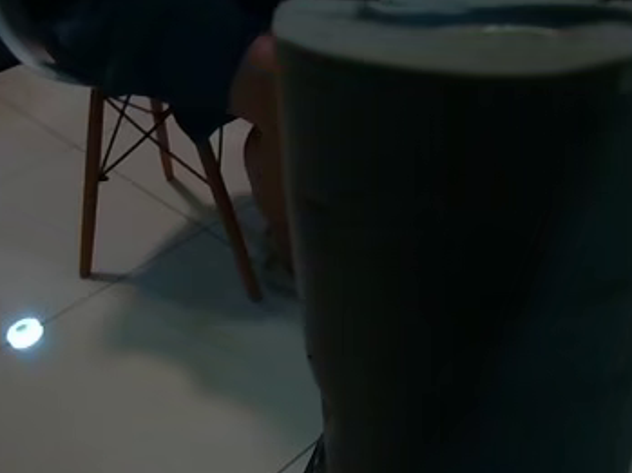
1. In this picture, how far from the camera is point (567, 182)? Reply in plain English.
The z-distance from the camera to point (567, 182) is 5.6 centimetres.
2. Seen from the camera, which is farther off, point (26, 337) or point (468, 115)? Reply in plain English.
Of the pair point (26, 337) and point (468, 115), the one farther out is point (26, 337).
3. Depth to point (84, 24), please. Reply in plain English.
Point (84, 24) has a depth from the camera of 101.9 centimetres.
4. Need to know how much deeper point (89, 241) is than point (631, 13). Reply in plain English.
In this image, point (89, 241) is behind point (631, 13) by roughly 128.1 centimetres.
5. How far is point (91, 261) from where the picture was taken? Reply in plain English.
The scene depth at point (91, 261) is 142.7 centimetres.
